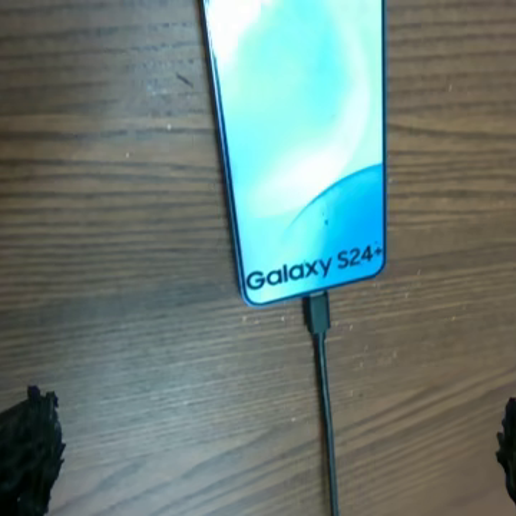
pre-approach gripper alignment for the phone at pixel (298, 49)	right: 0.2 inches, up: 2.6 inches
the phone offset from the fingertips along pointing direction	5.1 inches
